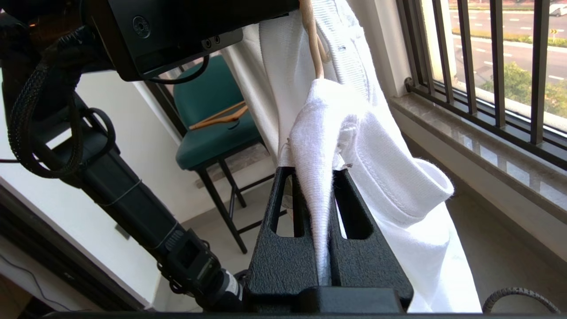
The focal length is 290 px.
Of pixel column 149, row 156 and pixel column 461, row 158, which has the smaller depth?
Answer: pixel column 461, row 158
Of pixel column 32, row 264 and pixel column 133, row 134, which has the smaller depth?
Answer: pixel column 32, row 264
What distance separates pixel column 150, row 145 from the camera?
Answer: about 1.43 meters
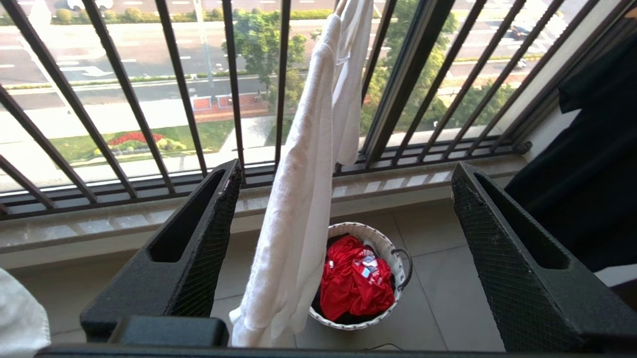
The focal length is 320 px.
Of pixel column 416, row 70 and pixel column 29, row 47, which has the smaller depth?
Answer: pixel column 29, row 47
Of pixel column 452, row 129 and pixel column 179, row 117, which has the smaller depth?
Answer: pixel column 179, row 117
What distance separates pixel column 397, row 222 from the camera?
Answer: about 1.57 meters
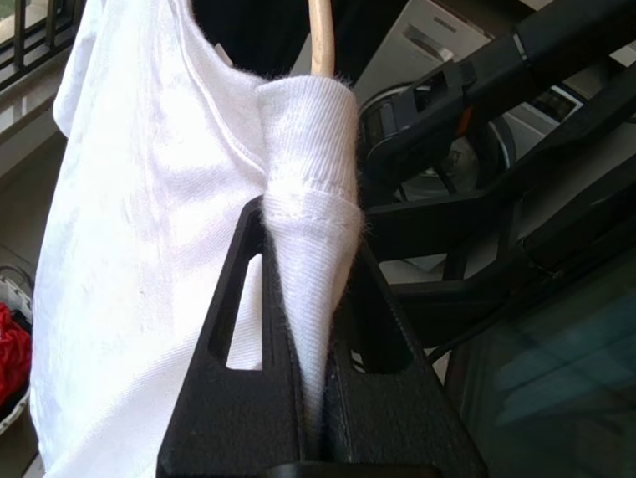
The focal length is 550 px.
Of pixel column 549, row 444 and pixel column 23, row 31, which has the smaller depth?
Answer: pixel column 23, row 31
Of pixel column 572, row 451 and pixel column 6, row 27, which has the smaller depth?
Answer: pixel column 6, row 27
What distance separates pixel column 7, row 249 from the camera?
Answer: about 1.37 meters
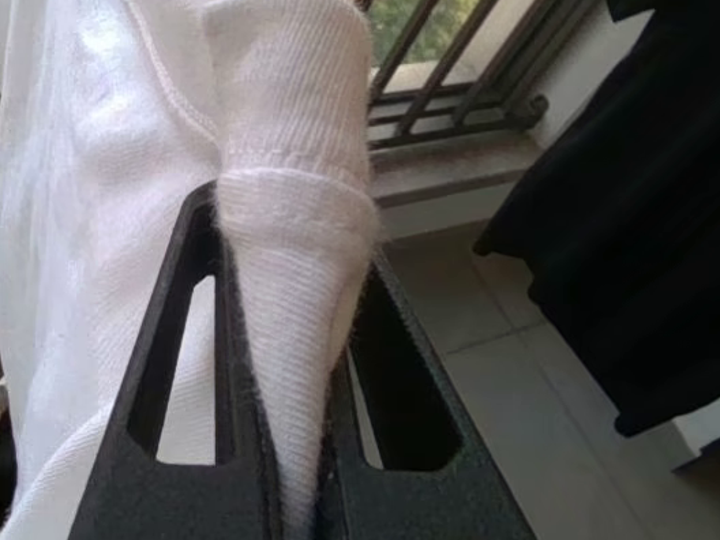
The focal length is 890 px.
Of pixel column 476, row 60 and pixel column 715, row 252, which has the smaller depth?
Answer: pixel column 715, row 252
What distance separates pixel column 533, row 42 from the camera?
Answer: about 1.68 meters
